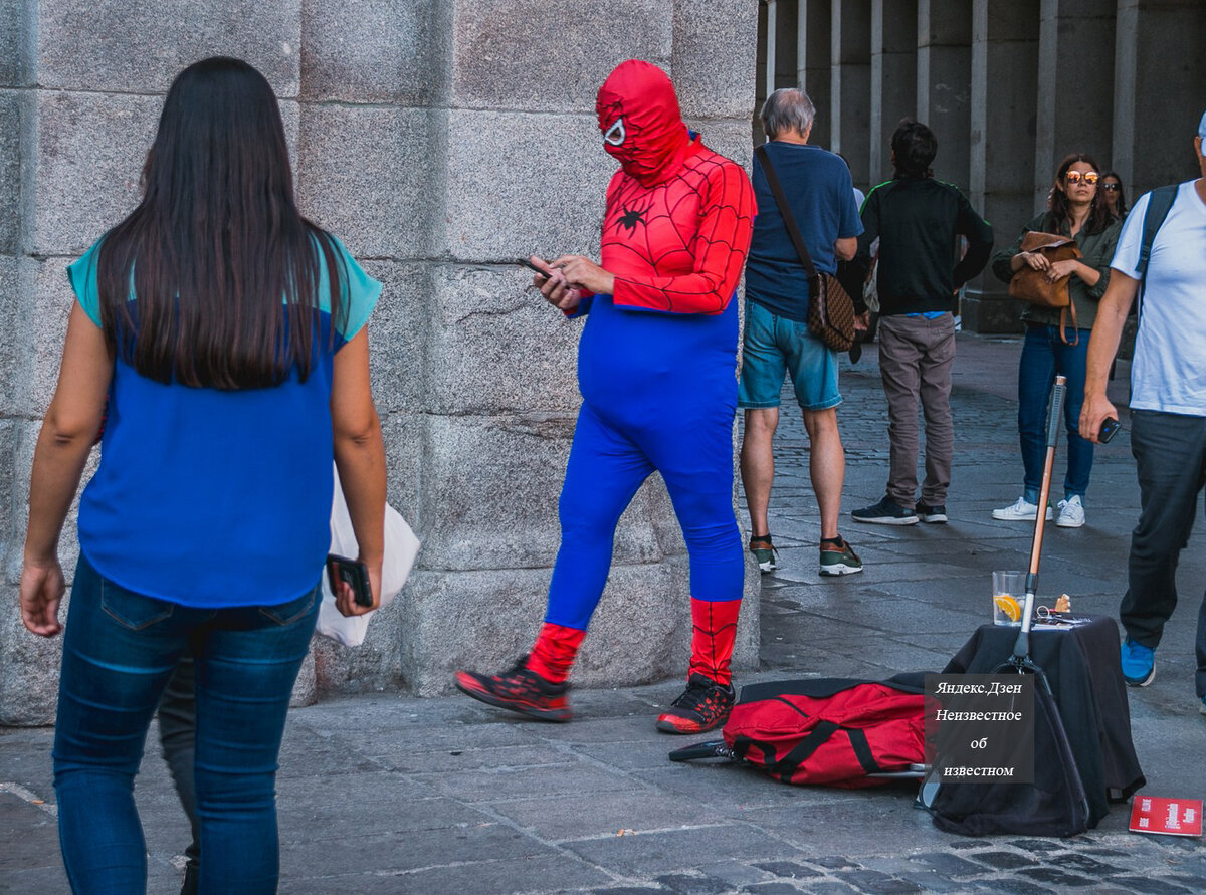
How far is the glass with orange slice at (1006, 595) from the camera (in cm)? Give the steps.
Opposite edges: (1009, 570), (1008, 626)
Physical span ≈ 14.0 cm
Span in the image = sqrt((1009 - 1008)^2 + (626 - 570)^2) = 56 px
Focal length ≈ 1810 px
Distance from the camera = focal length * physical span / span in the image = 1810 * 14.0 / 56 = 452.5 cm
